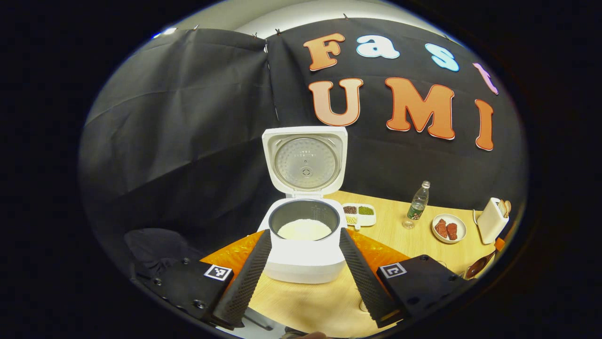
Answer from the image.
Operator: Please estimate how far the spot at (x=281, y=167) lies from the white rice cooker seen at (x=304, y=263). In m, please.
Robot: It's about 0.32 metres.
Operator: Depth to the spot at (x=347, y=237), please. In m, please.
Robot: Looks like 0.12 metres.
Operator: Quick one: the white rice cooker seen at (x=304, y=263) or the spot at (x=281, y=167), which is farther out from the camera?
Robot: The spot at (x=281, y=167), I'd say.
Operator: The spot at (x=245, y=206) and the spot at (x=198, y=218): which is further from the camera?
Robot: The more distant is the spot at (x=245, y=206).
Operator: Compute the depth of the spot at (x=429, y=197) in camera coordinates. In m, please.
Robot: I'd estimate 0.53 metres.
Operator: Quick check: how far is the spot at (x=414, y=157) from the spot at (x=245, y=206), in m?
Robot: Roughly 1.04 metres in a straight line.
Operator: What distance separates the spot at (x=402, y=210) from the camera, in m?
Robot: I'd say 0.58 metres.
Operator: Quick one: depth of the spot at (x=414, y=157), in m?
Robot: 0.57 metres from the camera.
